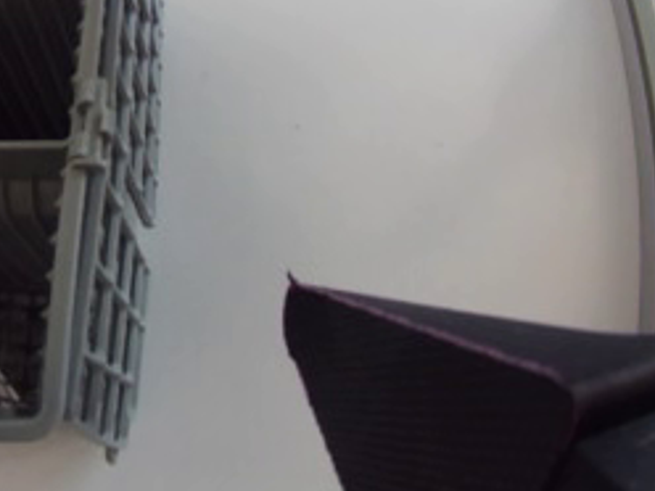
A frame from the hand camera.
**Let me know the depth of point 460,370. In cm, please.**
6.7

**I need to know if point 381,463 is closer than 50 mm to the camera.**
no

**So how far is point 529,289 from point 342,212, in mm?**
88

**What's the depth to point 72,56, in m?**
0.147

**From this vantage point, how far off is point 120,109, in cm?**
12.9

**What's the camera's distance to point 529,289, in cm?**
24.4

